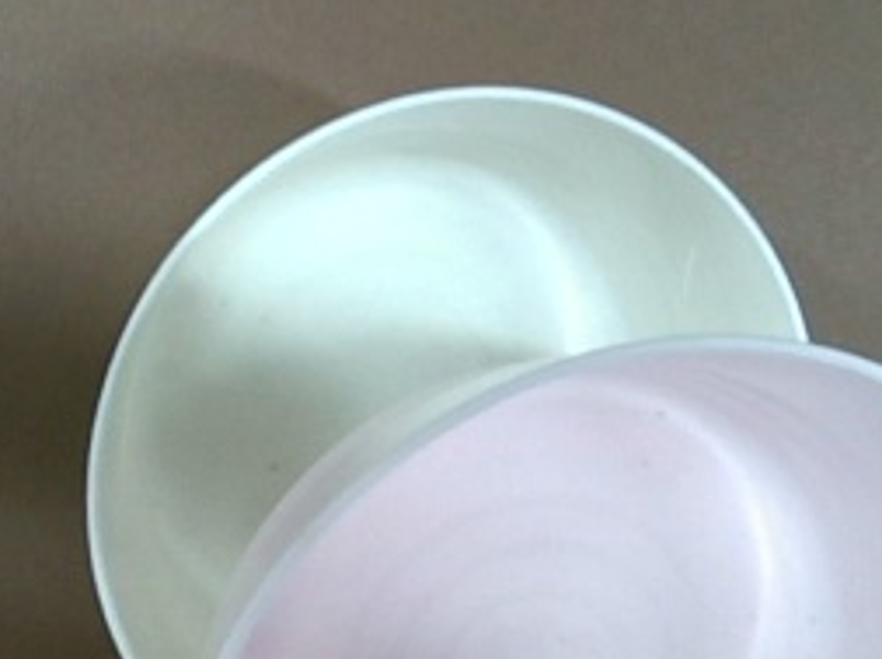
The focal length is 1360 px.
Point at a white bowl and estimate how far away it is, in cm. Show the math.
Location: (454, 235)
Opposite edges: (92, 529), (684, 153)
Size in pixels = sqrt((684 - 92)**2 + (529 - 153)**2) = 701 px
Real size ~ 12.5 cm
Depth = focal length * real size / size in pixels = 1360 * 12.5 / 701 = 24.3 cm
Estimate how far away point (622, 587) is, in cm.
19.7
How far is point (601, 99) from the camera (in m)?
0.248
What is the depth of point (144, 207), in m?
0.231
